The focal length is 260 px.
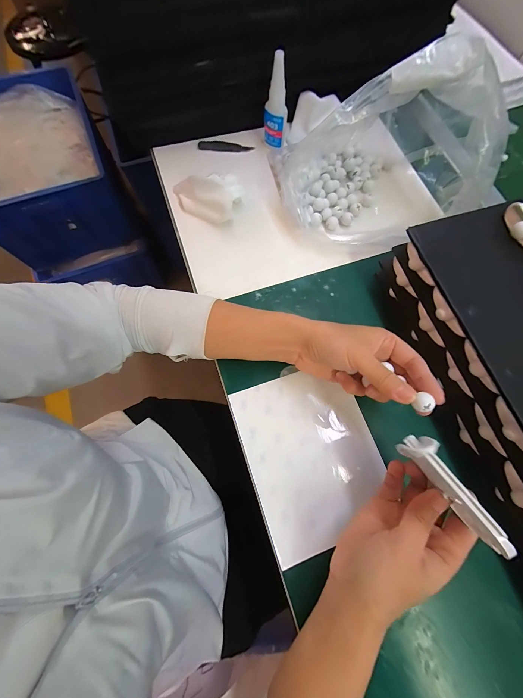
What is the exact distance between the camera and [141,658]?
0.187 m

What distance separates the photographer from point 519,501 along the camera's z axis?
0.784 ft

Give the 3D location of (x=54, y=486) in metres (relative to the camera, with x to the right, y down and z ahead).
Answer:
(-0.144, 0.096, 0.184)

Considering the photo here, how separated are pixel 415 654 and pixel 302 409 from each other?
0.232 metres

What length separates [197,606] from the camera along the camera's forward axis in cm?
30.8

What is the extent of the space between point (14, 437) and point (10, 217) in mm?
882

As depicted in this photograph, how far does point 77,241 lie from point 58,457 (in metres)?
0.952

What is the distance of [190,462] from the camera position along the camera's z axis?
0.400m

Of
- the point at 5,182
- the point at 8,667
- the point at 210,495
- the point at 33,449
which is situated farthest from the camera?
the point at 5,182

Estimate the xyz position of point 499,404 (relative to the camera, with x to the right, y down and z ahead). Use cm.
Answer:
(22.2, 5.2, 24.6)

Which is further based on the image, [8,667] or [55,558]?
[55,558]

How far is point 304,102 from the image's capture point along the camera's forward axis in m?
0.414

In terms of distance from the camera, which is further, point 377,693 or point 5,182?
point 5,182

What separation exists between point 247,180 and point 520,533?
0.527m

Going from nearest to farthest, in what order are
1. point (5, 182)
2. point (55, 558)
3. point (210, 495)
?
point (55, 558) < point (210, 495) < point (5, 182)

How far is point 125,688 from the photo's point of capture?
0.167 m

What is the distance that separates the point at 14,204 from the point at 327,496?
3.337 ft

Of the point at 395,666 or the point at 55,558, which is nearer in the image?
the point at 55,558

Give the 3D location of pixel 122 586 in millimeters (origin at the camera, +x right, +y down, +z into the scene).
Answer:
(-105, 180, 201)

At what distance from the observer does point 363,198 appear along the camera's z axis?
391 mm

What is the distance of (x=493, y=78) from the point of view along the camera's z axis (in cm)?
27.2

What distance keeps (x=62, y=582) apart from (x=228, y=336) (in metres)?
0.216

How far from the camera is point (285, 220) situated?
36.4 cm
